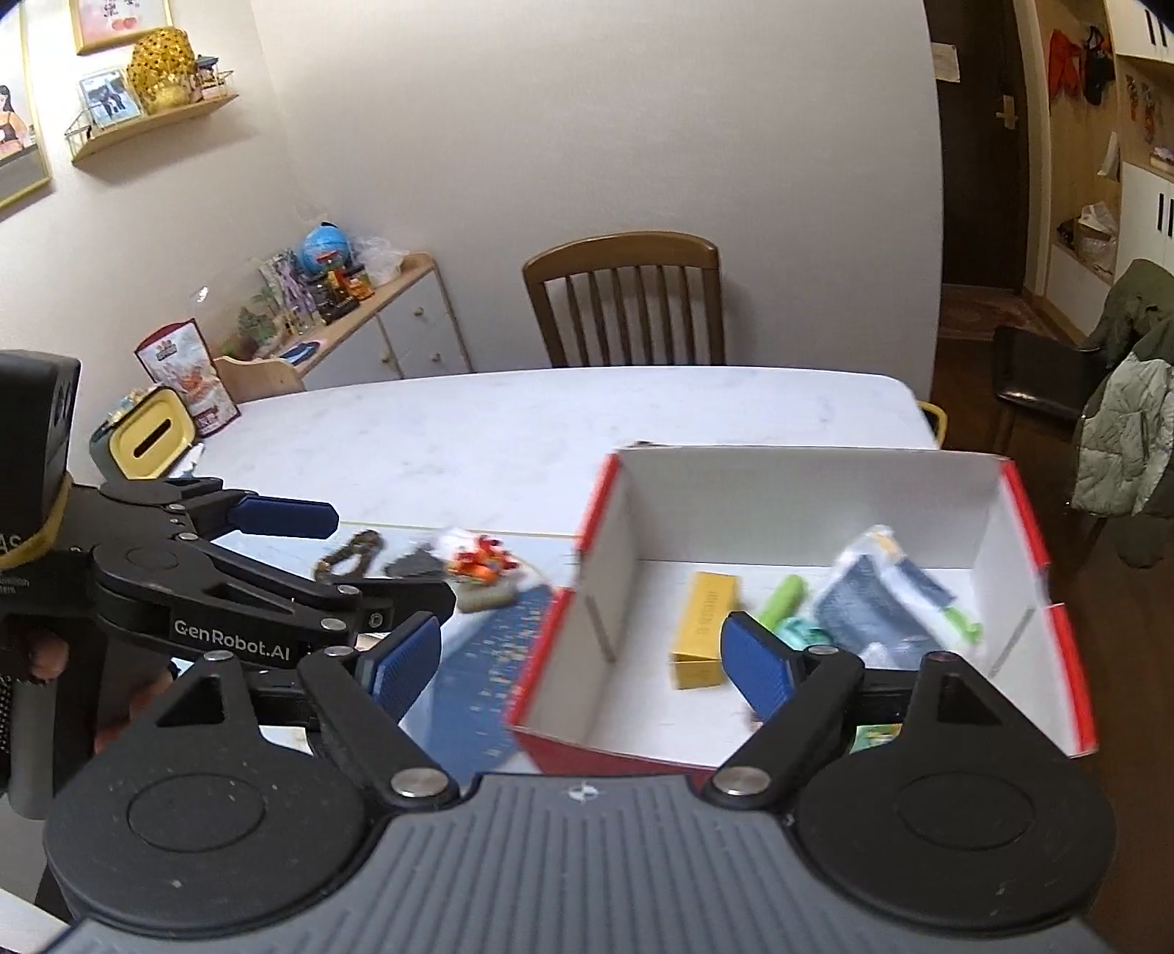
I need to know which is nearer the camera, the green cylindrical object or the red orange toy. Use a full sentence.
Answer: In this photo, of the green cylindrical object and the red orange toy, the one closer to the camera is the green cylindrical object.
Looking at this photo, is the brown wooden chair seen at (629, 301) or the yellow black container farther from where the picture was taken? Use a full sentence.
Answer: Between the yellow black container and the brown wooden chair seen at (629, 301), the one that lies farther from the camera is the brown wooden chair.
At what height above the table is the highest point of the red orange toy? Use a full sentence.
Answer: The top of the red orange toy is 4.1 cm above the table.
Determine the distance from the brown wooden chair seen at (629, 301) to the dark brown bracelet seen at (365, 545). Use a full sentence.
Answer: The 3D distance between the brown wooden chair seen at (629, 301) and the dark brown bracelet seen at (365, 545) comes to 92.9 cm.
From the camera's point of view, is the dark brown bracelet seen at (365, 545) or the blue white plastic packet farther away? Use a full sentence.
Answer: Ranking the blue white plastic packet and the dark brown bracelet seen at (365, 545) by depth, the farther comes out as the dark brown bracelet.
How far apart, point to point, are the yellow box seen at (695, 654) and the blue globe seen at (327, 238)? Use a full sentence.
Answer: The estimated distance from the blue globe seen at (327, 238) to the yellow box seen at (695, 654) is 141.3 cm.
